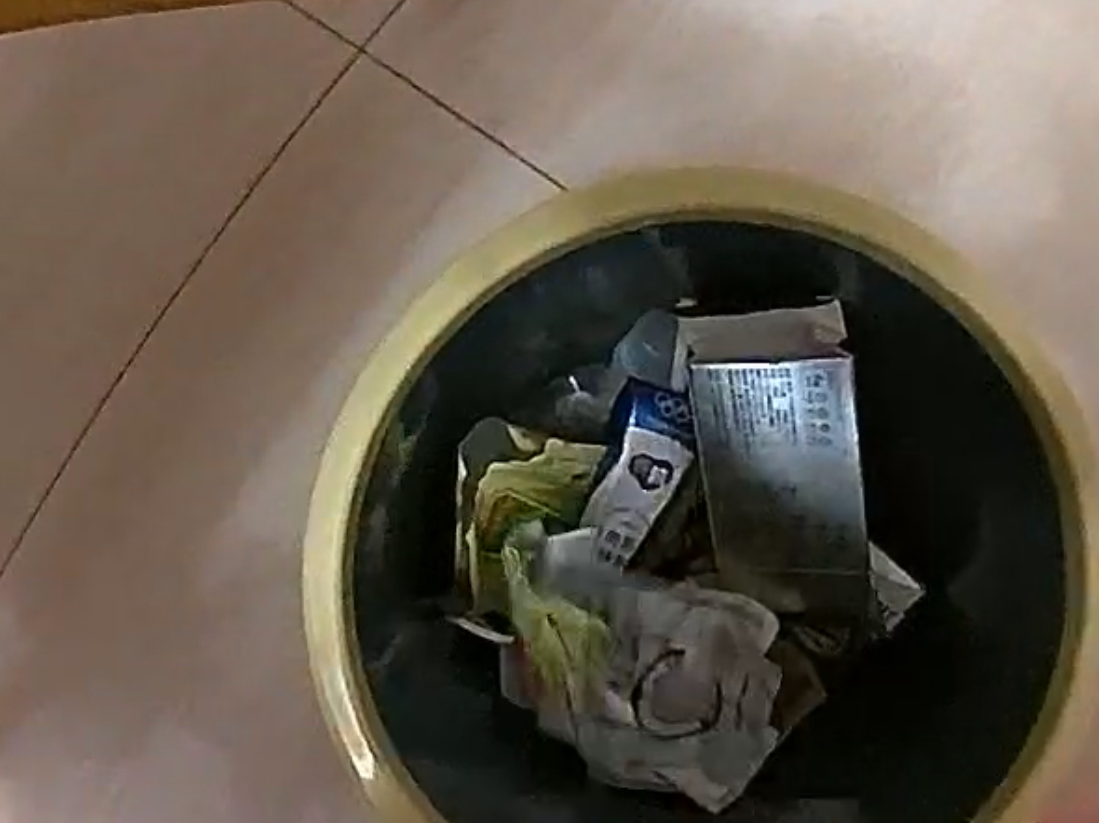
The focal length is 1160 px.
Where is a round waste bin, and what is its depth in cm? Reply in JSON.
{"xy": [932, 730], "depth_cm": 42.4}
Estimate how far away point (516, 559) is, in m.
0.46
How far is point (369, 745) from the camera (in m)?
0.33
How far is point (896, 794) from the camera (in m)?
0.41
